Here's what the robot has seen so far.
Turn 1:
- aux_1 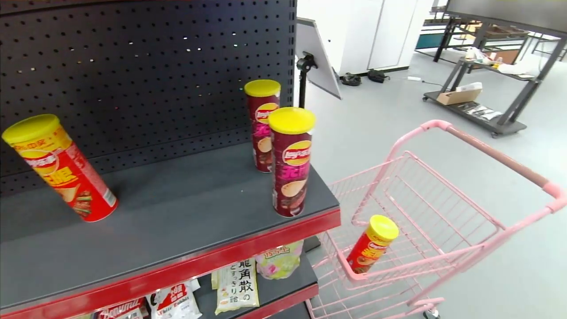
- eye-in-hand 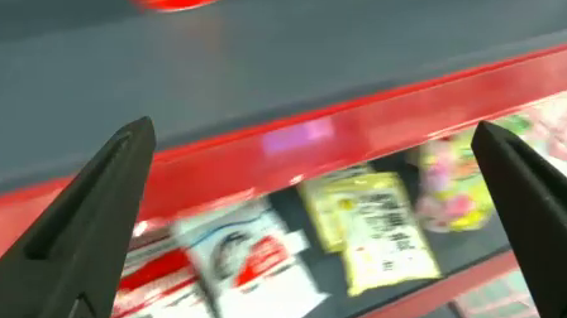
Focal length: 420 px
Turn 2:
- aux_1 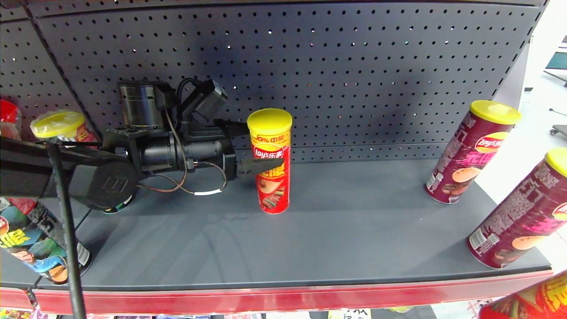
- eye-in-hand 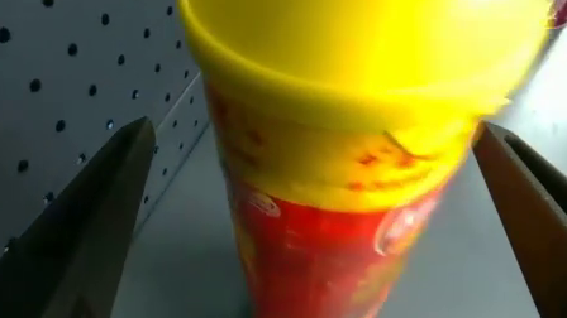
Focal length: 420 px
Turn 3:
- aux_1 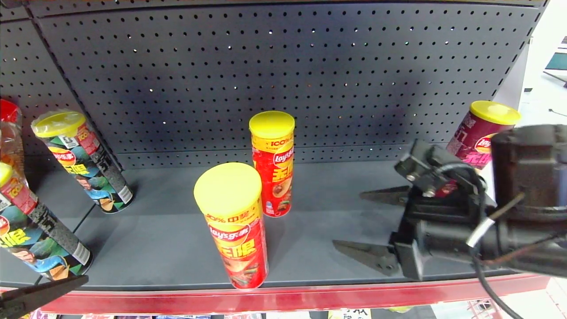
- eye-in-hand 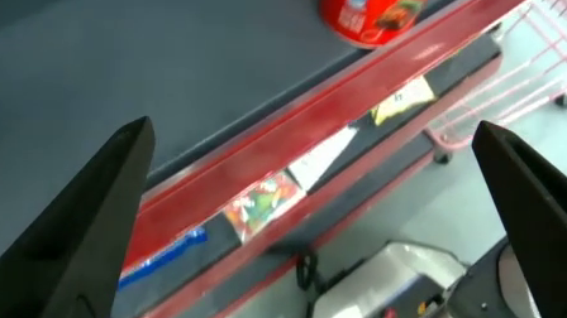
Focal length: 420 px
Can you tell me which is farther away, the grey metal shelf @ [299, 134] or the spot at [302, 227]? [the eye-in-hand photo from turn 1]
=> The spot at [302, 227]
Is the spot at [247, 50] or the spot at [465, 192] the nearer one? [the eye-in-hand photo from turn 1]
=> The spot at [247, 50]
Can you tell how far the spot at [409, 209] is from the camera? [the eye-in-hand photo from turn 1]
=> Approx. 66.5 centimeters
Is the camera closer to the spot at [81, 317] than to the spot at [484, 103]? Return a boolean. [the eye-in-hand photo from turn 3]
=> True
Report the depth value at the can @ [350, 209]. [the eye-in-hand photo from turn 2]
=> Approx. 9.9 centimeters
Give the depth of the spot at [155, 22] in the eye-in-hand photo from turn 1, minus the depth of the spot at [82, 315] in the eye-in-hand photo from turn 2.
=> 23.2 centimeters
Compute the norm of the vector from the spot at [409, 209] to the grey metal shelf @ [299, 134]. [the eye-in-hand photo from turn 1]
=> Approx. 47.7 centimeters
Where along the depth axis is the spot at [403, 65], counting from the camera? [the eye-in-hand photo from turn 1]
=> Approx. 26.3 centimeters
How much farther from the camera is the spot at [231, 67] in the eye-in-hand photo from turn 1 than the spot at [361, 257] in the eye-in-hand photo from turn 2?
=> 14.7 centimeters
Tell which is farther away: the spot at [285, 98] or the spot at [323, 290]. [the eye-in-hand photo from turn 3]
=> The spot at [323, 290]
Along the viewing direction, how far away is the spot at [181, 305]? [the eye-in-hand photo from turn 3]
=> Approx. 62.1 centimeters
